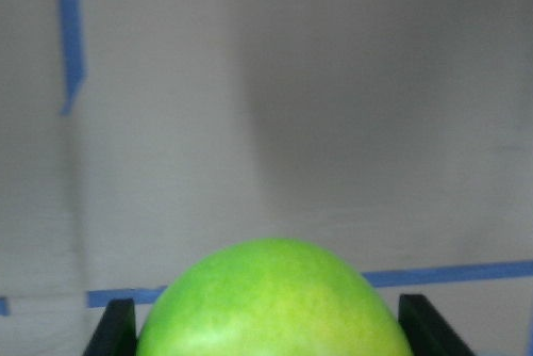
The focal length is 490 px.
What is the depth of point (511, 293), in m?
0.269
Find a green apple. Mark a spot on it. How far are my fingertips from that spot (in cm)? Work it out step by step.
Where the fingertips would meet: at (264, 313), depth ≈ 16.0 cm
Green apple: at (271, 313), depth ≈ 12.9 cm
Ahead = object depth − fingertip depth = 12.9 − 16.0 = -3.1 cm
Right of the fingertips ≈ 0.0 cm
Down from the fingertips ≈ -1.1 cm
Total distance = √(ahead² + right² + down²) = √((-3.1)² + 0.0² + (-1.1)²) = 3.3 cm
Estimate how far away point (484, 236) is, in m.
0.260
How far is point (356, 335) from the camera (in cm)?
12.7
